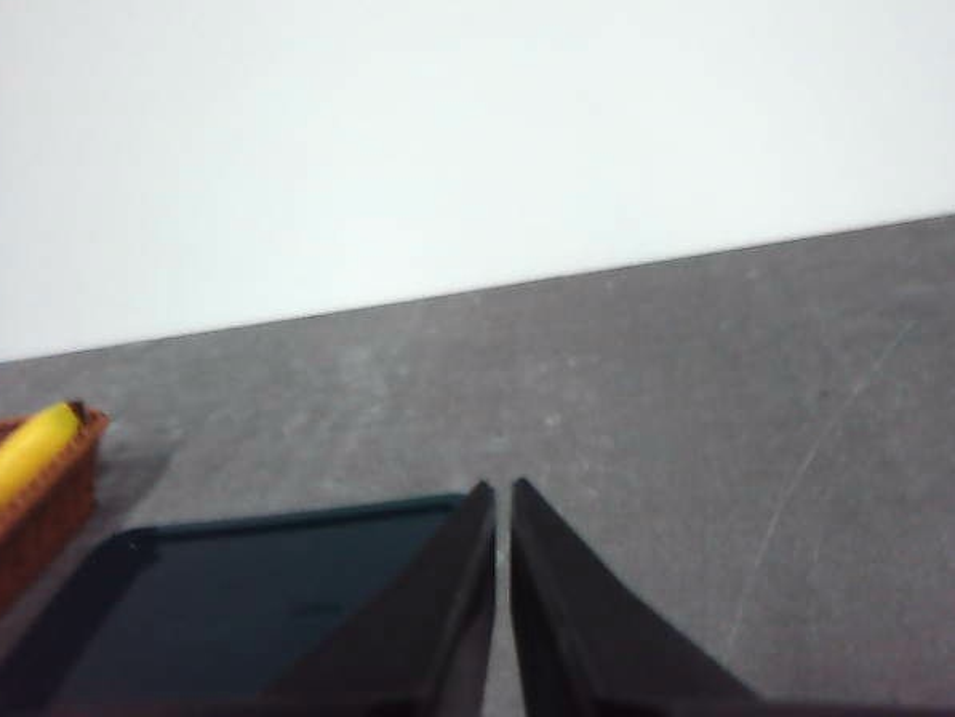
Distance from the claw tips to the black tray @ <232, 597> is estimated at 14.2 in.
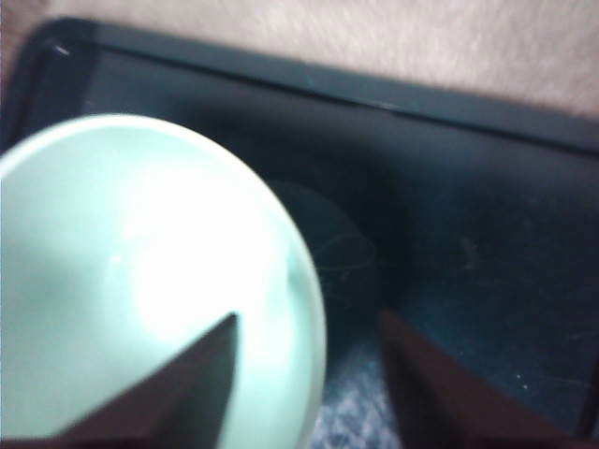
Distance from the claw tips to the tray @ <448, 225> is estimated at 2.3 in.
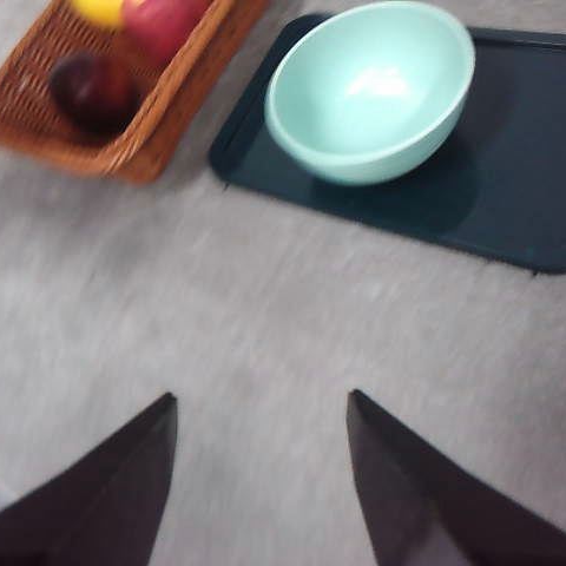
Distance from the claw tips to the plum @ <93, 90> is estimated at 14.3 in.
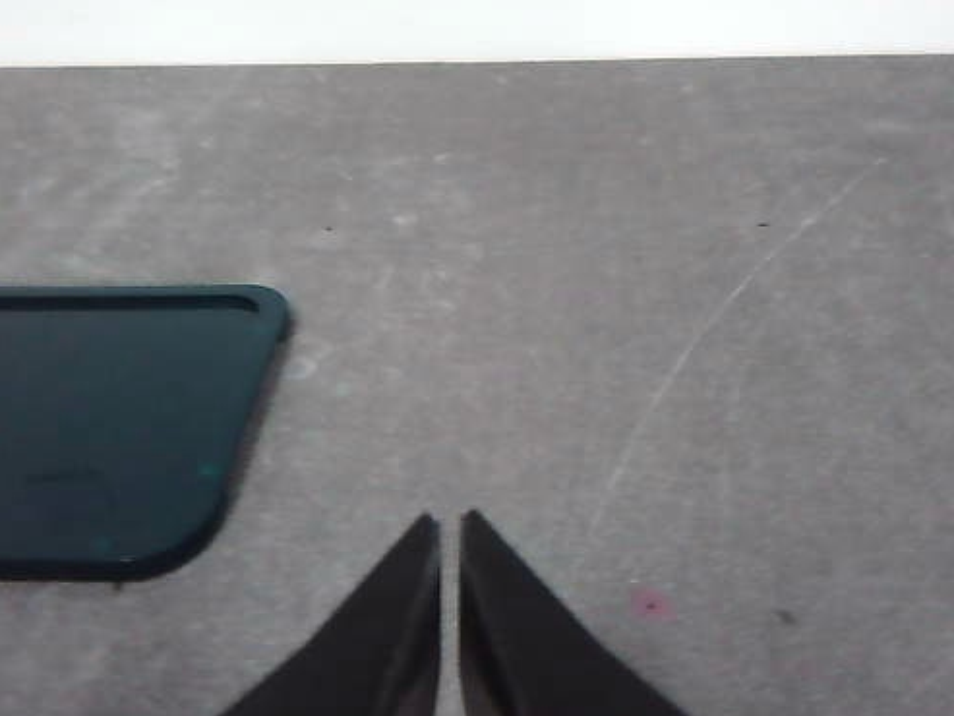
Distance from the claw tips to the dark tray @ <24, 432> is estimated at 9.9 in.
